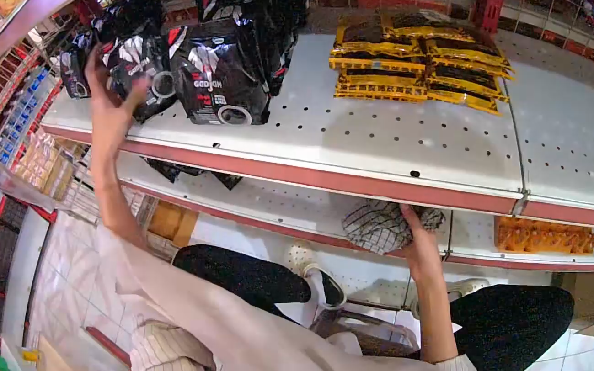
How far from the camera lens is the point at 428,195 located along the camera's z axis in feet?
0.80

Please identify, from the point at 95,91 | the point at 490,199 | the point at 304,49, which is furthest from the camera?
the point at 304,49

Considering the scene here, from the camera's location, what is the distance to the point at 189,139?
0.31 meters

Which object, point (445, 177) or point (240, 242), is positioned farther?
point (240, 242)

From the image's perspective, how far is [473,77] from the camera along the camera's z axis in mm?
233

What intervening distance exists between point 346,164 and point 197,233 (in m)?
0.85

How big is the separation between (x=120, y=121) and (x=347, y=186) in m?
0.28

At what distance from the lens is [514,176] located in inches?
8.64

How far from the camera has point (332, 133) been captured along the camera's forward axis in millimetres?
279

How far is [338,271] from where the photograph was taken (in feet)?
2.76

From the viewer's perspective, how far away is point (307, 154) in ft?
0.91

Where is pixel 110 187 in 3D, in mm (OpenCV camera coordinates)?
(-237, 7, 301)

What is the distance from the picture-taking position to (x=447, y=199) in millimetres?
241

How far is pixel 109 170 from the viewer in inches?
11.65

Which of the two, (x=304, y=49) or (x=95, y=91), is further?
(x=304, y=49)

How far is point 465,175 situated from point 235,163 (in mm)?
236

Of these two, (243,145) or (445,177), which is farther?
(243,145)

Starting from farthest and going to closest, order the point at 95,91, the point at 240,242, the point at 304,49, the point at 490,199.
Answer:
the point at 240,242
the point at 304,49
the point at 95,91
the point at 490,199

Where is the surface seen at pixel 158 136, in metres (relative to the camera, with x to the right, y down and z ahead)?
(-0.177, -0.060, 0.322)

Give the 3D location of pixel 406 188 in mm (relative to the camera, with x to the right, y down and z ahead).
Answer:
(102, 4, 249)

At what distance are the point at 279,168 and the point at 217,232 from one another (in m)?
0.74

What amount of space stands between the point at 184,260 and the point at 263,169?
26.44 inches

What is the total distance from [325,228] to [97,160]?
405 millimetres
